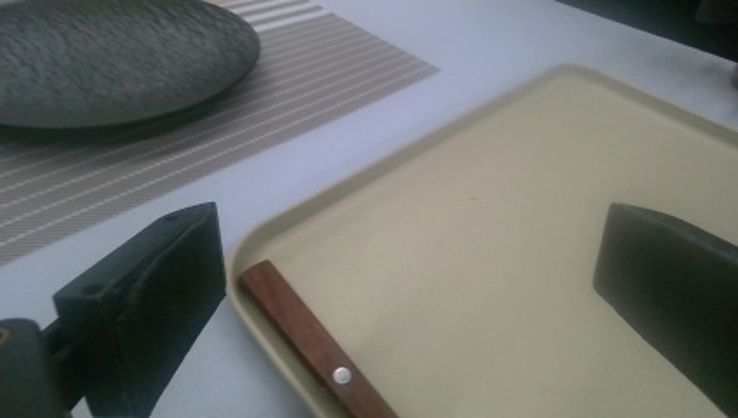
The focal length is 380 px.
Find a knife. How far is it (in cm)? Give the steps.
Location: (314, 343)
Edge pixels: (303, 359), (331, 336)
Span in pixels = √((331 − 303)² + (359 − 336)²) = 36 px
Real span ≈ 1.4 cm
Distance from the camera = focal length × real span / span in pixels = 380 × 1.4 / 36 = 14.8 cm
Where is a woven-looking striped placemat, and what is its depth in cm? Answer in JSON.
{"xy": [261, 96], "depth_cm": 28.1}
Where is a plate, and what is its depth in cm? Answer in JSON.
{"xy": [114, 56], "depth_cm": 28.2}
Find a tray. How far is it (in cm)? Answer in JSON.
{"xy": [488, 262], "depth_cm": 19.9}
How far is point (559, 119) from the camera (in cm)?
30.6
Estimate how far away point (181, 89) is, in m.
0.253
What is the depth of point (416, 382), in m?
0.154
